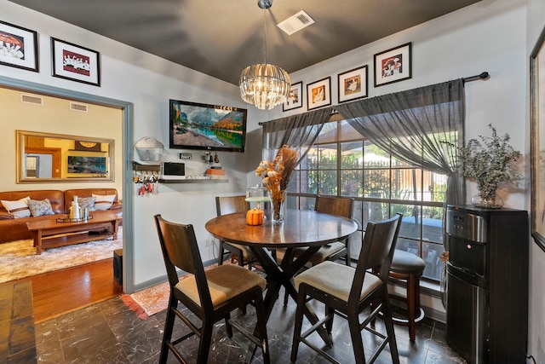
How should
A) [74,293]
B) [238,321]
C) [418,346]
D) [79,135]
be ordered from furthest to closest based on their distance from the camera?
[79,135]
[74,293]
[238,321]
[418,346]

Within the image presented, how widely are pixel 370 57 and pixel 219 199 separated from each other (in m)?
2.29

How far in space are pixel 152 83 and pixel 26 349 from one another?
8.85 feet

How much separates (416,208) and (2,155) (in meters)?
7.22

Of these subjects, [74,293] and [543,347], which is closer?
[543,347]

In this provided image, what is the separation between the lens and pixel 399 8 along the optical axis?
1942 mm

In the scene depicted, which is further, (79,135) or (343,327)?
(79,135)

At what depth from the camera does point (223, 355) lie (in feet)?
5.48

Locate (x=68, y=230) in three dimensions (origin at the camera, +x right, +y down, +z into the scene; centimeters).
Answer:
(-339, 81, 382)

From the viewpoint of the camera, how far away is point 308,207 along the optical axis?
10.4 ft

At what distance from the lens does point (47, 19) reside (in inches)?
79.8

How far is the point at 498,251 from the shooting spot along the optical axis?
1467 millimetres

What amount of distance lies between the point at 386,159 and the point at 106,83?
3.02 metres

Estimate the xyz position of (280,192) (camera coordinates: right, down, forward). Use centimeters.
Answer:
(7, 9, 192)

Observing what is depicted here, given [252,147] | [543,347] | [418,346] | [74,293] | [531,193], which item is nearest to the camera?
[543,347]

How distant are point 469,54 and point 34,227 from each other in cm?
588

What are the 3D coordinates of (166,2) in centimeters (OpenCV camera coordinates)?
(-87, -146, 188)

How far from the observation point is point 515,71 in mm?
1684

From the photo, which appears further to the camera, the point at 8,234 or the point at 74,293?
the point at 8,234

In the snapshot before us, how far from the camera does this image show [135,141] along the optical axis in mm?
2586

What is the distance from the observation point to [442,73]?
2018 millimetres

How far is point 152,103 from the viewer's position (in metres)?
2.72

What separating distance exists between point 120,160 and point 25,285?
5.63m
